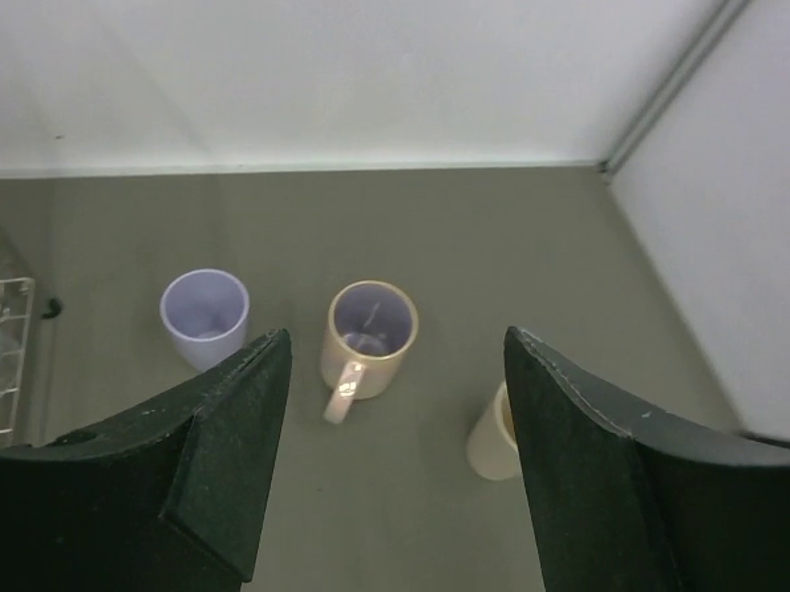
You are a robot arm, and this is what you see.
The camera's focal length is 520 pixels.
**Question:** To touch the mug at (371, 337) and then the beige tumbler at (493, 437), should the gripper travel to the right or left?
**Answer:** Right

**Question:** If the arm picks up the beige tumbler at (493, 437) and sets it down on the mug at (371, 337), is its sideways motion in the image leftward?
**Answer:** Yes

